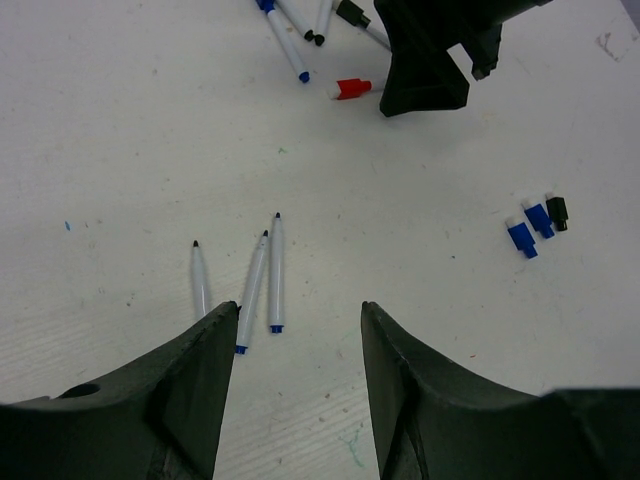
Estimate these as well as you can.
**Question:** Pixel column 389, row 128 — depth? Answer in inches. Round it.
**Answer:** 14 inches

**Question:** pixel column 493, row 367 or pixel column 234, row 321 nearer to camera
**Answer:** pixel column 234, row 321

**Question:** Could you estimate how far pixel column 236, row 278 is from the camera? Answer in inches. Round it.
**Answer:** 11 inches

